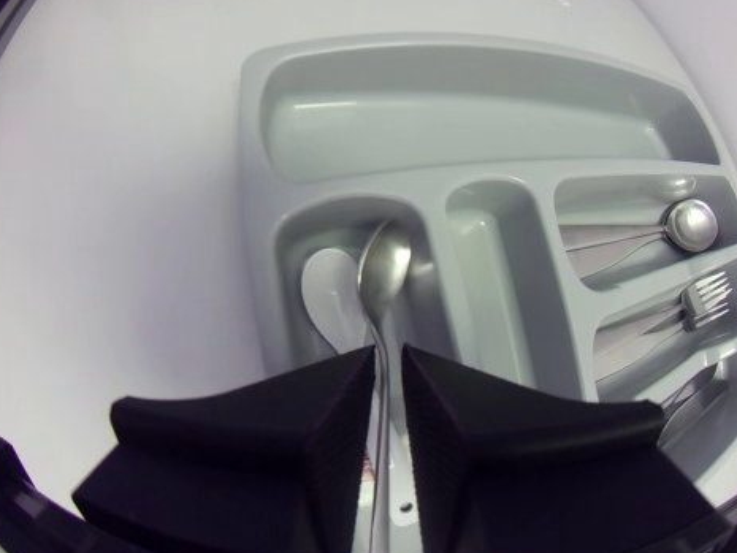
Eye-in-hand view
Operator: The spoon at pixel <382, 278> and the grey drawer organizer at pixel <454, 64>: distance? Measure in cm. Reply in plain English.
Robot: Estimated: 12.8 cm.
Operator: What is the distance between the camera and the spoon at pixel <382, 278>? Measure in cm. Reply in plain English.
Robot: About 13.0 cm.
Operator: So how far away from us is the grey drawer organizer at pixel <454, 64> in this picture? Measure in cm. Reply in plain English.
Robot: Somewhere near 16.8 cm.
Operator: what depth is pixel <365, 249> at
Measure in cm. Reply in plain English.
Robot: 13.5 cm, roughly.
Operator: From where this photo was taken, how far away is pixel <650, 102>? Measure in cm. Reply in plain English.
Robot: Its depth is about 20.6 cm.
Operator: In this picture, how far from the camera is pixel <336, 24>? Measure in cm. Reply in plain English.
Robot: It's about 20.1 cm away.
Operator: Estimate, in the real 3D scene, the distance from pixel <221, 162> to pixel <514, 186>. Measure in cm. Reply in plain English.
Robot: Approximately 14.1 cm.
